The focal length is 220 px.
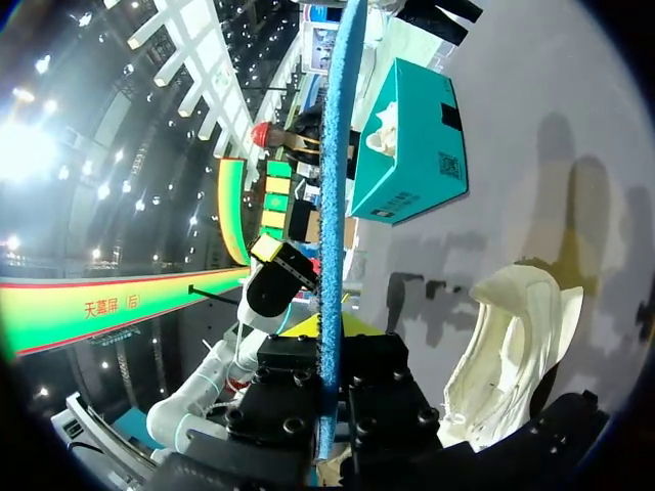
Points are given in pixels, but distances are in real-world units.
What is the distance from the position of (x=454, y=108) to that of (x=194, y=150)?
710.7 centimetres

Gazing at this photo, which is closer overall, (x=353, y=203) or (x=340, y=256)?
(x=340, y=256)

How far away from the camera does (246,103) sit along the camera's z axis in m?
6.73

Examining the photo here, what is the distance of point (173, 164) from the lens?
465.3 centimetres

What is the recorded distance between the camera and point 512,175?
0.21m

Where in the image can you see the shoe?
(512, 349)

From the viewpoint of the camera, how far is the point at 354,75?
5.6 cm

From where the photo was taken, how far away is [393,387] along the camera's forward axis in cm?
6.2

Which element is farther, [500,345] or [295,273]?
[295,273]

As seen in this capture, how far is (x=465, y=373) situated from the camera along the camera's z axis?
0.14 m

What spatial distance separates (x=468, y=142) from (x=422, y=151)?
0.11 metres

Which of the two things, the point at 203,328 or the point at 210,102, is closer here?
the point at 210,102

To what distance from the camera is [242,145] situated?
720.6cm

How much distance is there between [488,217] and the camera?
25.6 cm

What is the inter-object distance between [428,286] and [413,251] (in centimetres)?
11.6

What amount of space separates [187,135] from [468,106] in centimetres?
694.5

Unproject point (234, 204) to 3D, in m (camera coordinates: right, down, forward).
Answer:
(-3.357, -1.085, 6.921)

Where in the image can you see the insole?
[333, 205]

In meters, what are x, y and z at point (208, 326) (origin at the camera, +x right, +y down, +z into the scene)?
(-4.189, 3.094, 6.006)
